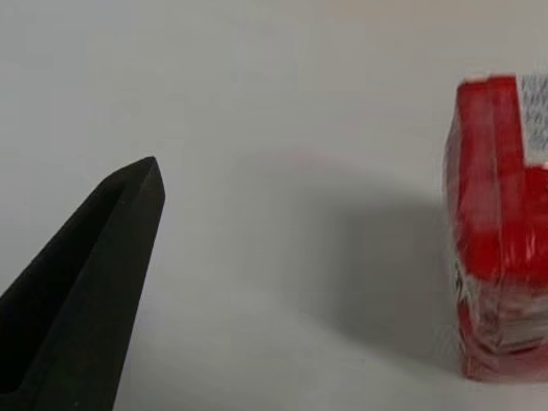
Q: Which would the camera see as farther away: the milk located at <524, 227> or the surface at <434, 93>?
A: The surface at <434, 93>.
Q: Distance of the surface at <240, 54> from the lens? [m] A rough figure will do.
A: Approx. 0.29 metres.
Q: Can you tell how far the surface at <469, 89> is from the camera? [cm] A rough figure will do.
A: Approx. 15 centimetres.
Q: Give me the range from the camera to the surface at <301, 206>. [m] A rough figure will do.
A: Approx. 0.25 metres.
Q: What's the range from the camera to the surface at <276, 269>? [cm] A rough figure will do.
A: Approx. 24 centimetres.
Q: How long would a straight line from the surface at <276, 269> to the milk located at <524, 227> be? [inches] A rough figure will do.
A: Approx. 5 inches.
